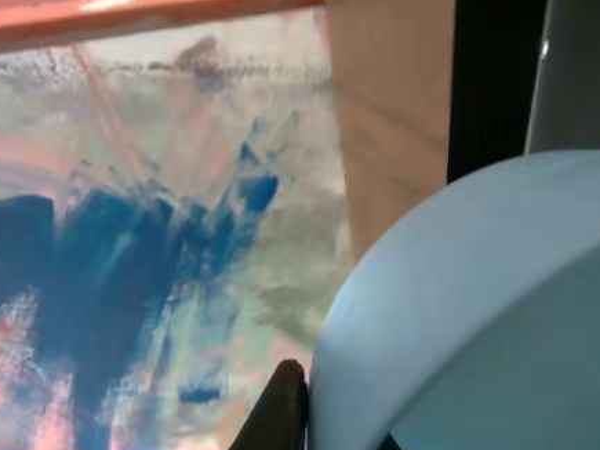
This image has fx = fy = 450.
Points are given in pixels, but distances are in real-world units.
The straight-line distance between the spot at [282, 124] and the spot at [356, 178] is 11 cm.
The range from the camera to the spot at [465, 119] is 22 cm.
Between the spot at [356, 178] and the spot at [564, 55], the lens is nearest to the spot at [564, 55].
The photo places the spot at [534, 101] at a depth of 21 cm.
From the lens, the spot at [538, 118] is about 21 cm away.
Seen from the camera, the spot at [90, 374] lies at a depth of 64 cm.
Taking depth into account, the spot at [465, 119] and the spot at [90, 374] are 62 cm apart.
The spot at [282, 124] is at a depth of 55 cm.
